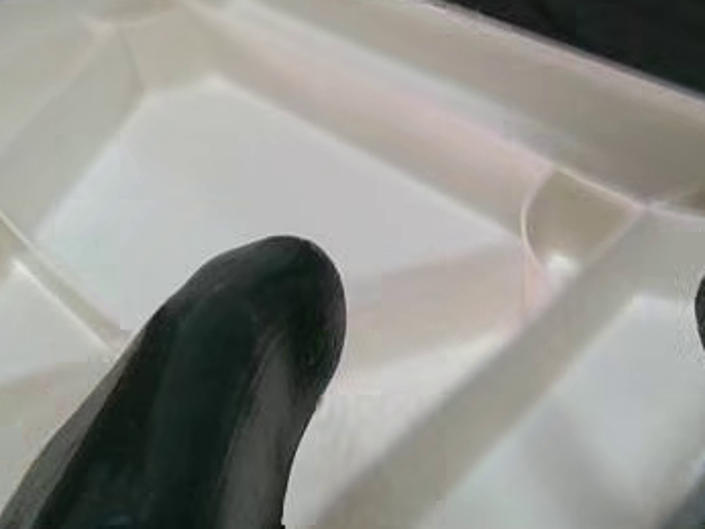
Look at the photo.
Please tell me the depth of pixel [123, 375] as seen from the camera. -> 2.8 in
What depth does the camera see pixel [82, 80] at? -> 11.2 in
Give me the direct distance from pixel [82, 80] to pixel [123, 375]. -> 9.3 in
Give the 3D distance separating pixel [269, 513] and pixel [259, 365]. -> 0.6 in
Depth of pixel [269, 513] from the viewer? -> 3.1 in
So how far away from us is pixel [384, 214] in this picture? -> 9.5 in
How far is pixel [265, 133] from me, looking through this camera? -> 11.0 in
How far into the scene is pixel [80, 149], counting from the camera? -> 11.0 in
